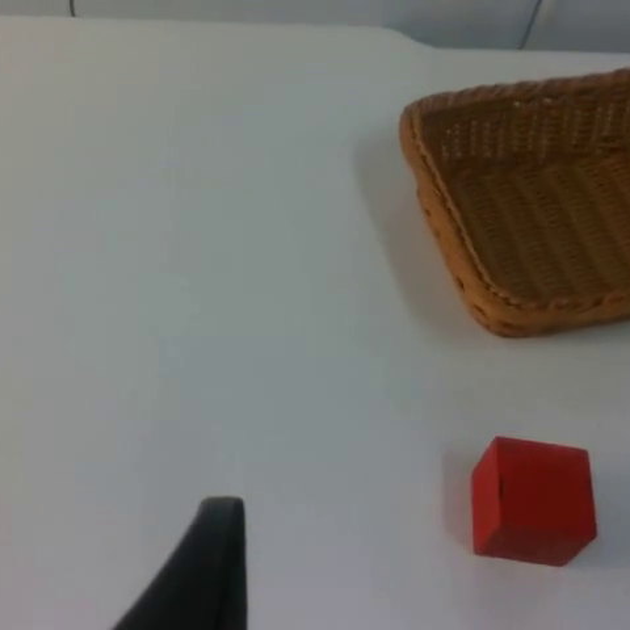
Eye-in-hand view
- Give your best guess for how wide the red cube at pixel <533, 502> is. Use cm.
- 6.5 cm
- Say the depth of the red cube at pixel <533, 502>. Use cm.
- 40.7 cm
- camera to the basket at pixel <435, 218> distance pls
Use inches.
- 20.2 in
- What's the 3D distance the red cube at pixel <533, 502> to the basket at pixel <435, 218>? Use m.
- 0.191 m
